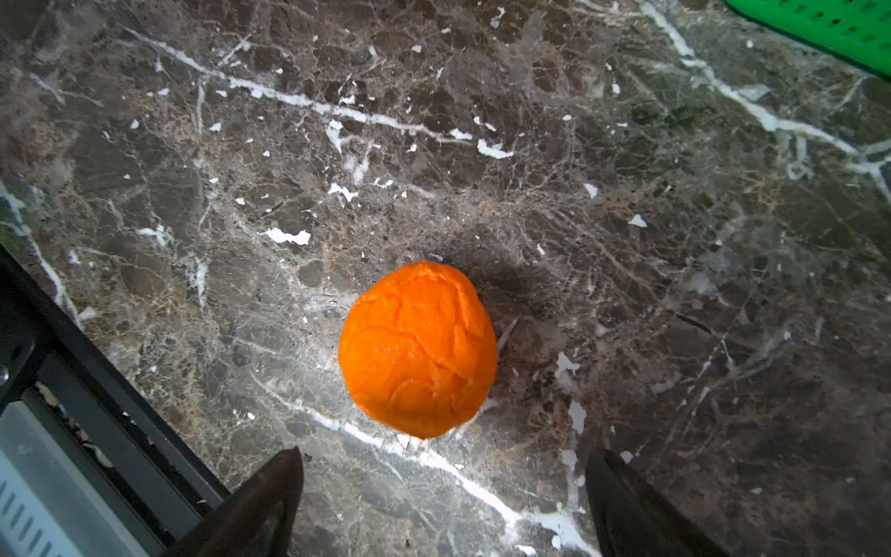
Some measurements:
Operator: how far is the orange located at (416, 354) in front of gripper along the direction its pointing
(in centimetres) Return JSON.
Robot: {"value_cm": 2.6}
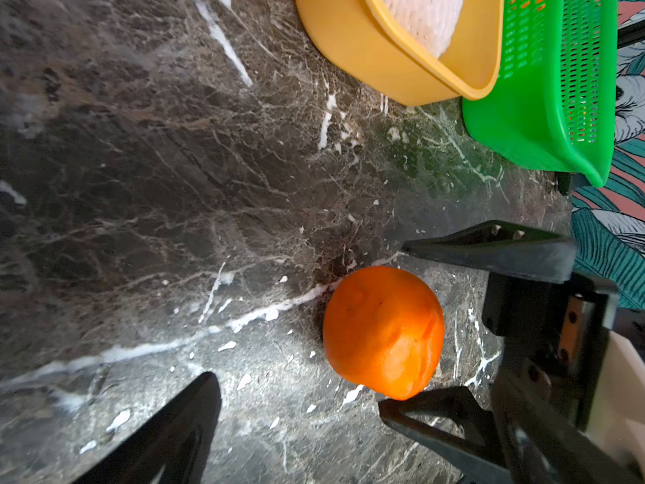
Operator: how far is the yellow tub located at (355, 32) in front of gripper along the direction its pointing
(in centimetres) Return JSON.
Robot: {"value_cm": 11.7}
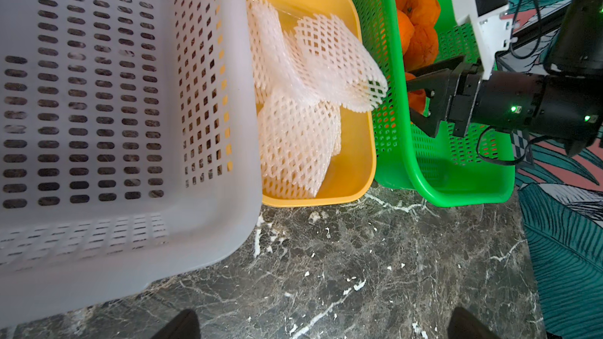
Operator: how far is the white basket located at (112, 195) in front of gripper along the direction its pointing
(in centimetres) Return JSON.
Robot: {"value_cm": 11.4}
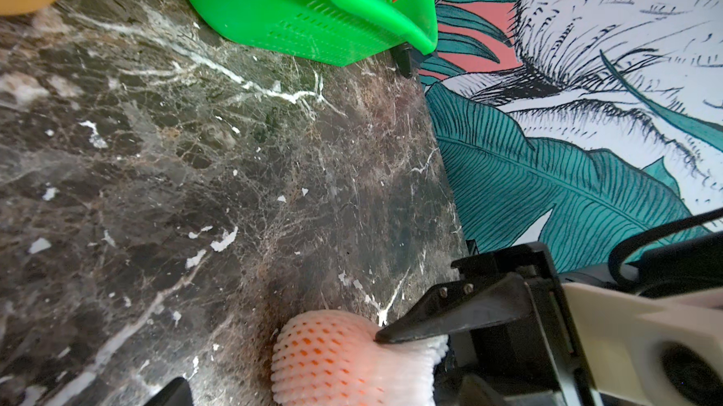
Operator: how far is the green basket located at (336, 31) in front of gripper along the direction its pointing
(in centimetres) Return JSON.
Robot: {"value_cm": 18.1}
